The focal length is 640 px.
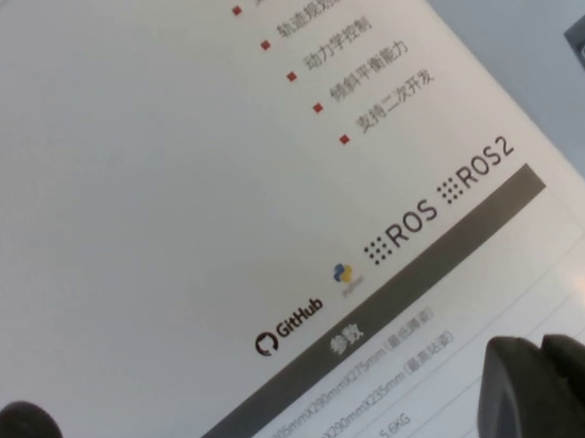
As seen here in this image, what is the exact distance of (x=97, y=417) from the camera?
17.7 cm

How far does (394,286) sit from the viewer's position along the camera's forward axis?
7.15 inches

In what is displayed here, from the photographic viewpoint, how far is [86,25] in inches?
7.61

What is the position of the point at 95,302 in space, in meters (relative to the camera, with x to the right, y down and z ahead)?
(-0.056, 0.024, 0.181)

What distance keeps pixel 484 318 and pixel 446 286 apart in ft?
0.044

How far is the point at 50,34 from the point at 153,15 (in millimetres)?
31

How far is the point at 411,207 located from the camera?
0.608ft

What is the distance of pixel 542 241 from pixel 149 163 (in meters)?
0.115

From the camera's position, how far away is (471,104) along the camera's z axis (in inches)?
7.51

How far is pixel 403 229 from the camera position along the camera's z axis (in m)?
0.184

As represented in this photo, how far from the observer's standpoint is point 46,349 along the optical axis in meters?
0.180

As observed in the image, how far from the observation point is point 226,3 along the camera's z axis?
194mm

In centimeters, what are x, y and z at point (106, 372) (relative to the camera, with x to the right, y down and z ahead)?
(-5.2, 4.3, 17.9)

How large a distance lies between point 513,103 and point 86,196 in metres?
0.128

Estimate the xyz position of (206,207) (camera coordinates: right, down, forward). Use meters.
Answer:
(-0.025, -0.003, 0.185)

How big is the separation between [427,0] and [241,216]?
8.7 centimetres

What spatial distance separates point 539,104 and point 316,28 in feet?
0.230

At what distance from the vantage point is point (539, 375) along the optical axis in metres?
0.094
